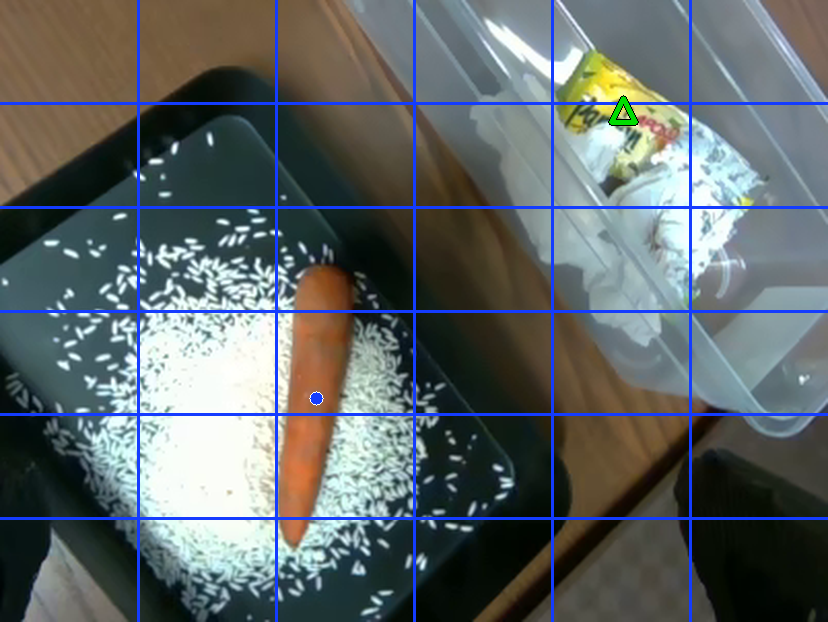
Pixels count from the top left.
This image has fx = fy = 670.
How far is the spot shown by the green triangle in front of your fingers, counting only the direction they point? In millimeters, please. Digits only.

281

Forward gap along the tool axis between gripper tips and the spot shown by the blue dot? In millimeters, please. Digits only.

179

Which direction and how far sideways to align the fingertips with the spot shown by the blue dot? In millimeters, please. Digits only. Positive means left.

+20

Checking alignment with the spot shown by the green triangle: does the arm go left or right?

right

